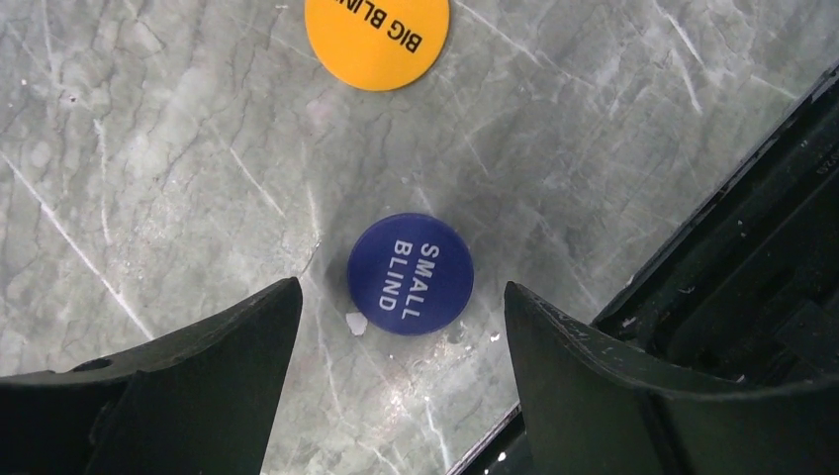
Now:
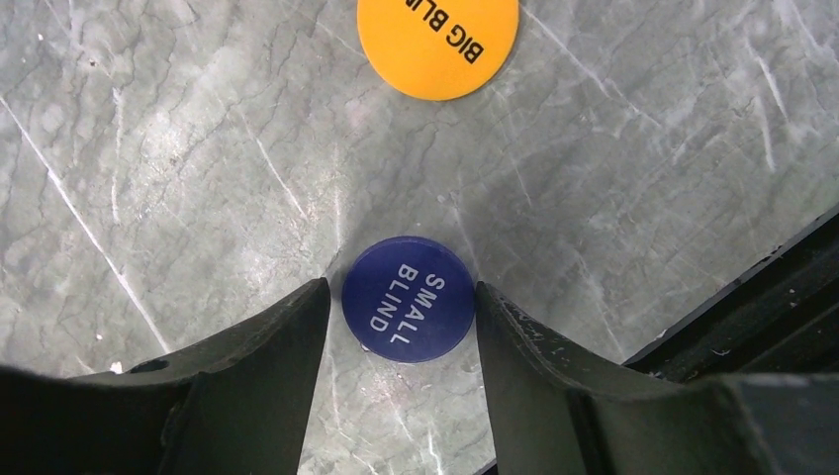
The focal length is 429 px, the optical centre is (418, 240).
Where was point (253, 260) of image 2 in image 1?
[240, 263]
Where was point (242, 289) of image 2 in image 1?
[233, 292]
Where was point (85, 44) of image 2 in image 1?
[65, 82]
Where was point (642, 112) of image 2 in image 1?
[574, 76]
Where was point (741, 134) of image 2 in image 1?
[666, 84]
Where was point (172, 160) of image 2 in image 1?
[155, 179]
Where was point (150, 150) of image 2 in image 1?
[134, 172]
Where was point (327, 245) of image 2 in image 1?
[307, 239]
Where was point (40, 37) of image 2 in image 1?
[23, 82]
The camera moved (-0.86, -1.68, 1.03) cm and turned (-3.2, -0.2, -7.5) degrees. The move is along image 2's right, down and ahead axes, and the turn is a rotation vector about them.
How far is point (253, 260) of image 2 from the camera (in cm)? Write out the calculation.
Match in image 1: (240, 263)
Lens distortion: small
Without the rotation = (240, 263) rotated by (3.2, 0.2, 7.5) degrees = (242, 216)
Parallax in y = 216 - 260 = -44 px
Pixels from centre = 216 - 240 = -24 px
Depth = (focal length * move down - pixels from centre * move ahead) / parallax = (429 * (-1.68) - (-24) * 1.03) / (-44) = (-720.72 - (-24.72)) / (-44) = -696 / (-44) = 15.8 cm
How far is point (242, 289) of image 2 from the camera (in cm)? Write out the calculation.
Match in image 1: (233, 292)
Lens distortion: small
Without the rotation = (233, 292) rotated by (3.2, 0.2, 7.5) degrees = (232, 244)
Parallax in y = 244 - 289 = -45 px
Pixels from centre = 244 - 240 = 4 px
Depth = (focal length * move down - pixels from centre * move ahead) / parallax = (429 * (-1.68) - 4 * 1.03) / (-45) = (-720.72 - 4.12) / (-45) = -724.84 / (-45) = 16.1 cm
